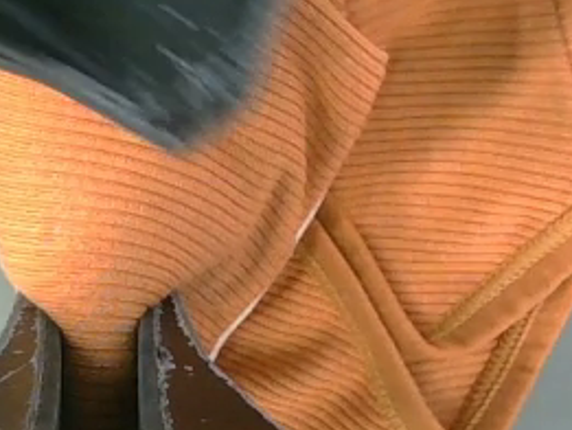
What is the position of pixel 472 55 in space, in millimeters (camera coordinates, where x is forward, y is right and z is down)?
(147, 30, -26)

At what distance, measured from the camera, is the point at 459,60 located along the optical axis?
0.15m

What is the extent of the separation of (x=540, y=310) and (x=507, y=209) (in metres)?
0.02

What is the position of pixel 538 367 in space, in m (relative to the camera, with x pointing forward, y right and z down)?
(0.163, 0.044, 0.027)

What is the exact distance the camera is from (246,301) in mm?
147

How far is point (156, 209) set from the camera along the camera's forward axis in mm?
123

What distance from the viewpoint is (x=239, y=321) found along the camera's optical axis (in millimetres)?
149

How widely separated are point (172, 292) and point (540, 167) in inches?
2.47

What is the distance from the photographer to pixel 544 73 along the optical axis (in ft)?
0.47

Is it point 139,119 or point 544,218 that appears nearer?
point 139,119

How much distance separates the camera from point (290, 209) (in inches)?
5.59

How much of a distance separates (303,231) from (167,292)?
3.1cm

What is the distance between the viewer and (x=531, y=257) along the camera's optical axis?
15.1 centimetres

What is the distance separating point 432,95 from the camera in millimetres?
150

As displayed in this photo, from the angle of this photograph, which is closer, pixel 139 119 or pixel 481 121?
pixel 139 119

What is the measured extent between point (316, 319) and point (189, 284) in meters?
0.03

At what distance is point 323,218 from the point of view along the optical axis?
156 mm

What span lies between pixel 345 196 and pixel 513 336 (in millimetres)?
39

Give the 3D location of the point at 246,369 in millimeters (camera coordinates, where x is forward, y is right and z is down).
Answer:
(158, -7, 28)

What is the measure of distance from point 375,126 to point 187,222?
44 millimetres
